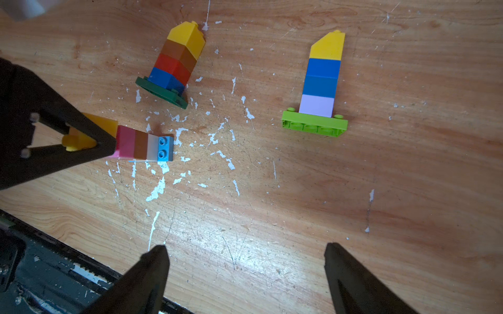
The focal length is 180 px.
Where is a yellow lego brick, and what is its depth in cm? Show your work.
Position in the image: (327, 48)
Edge pixels: (326, 59), (328, 33)
Span in pixels = √((328 − 326)² + (59 − 33)²) = 26 px
Actual span ≈ 2.7 cm
Distance = focal length × actual span ÷ span in pixels = 180 × 2.7 ÷ 26 = 18.7 cm
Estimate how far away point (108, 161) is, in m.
0.265
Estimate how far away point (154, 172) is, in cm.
24.7
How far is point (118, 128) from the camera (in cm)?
18.5
